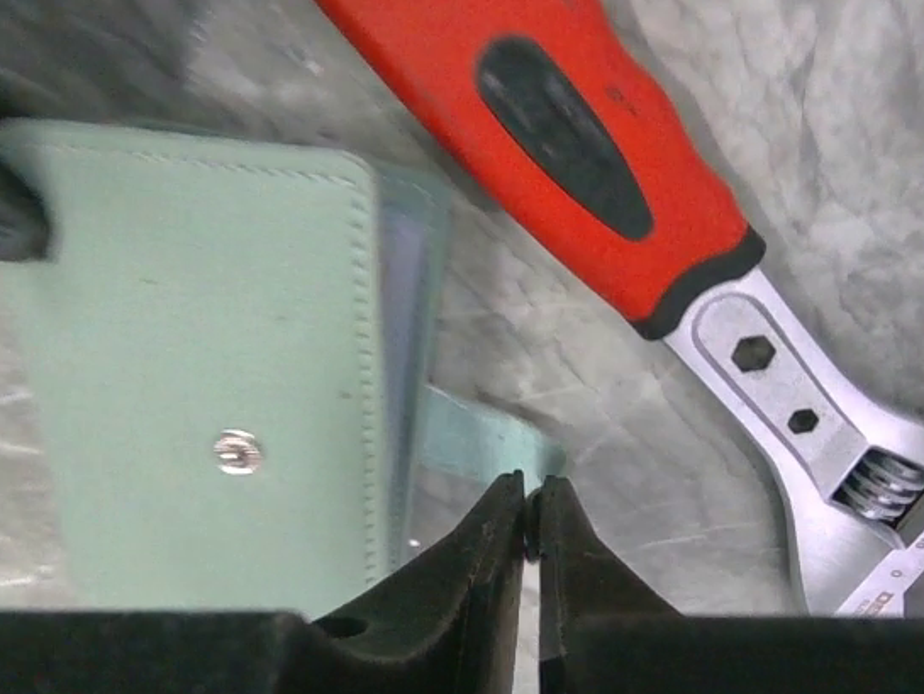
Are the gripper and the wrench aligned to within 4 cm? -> no
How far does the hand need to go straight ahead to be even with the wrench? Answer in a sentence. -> The fingertips would draw even with the wrench after a forward move of 3.4 cm.
